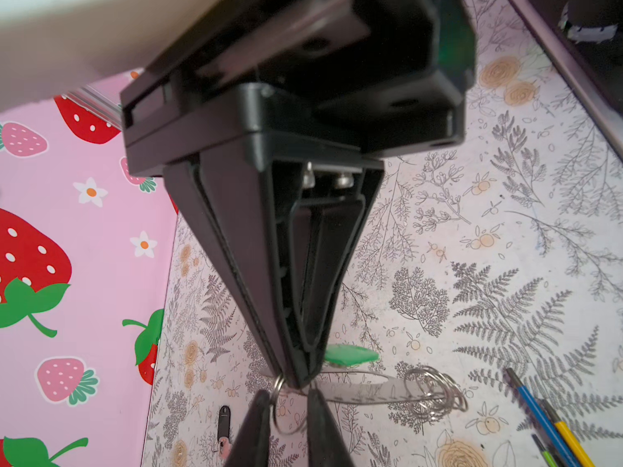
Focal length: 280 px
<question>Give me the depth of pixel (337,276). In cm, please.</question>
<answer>10.5 centimeters.</answer>
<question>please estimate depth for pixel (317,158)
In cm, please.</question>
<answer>7.2 centimeters.</answer>
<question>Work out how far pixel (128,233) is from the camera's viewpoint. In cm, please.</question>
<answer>61.0 centimeters.</answer>
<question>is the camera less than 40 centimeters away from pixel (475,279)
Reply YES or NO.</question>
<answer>YES.</answer>
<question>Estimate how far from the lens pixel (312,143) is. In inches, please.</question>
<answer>2.8 inches.</answer>
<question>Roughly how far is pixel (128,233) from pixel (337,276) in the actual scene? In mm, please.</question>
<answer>666 millimeters.</answer>
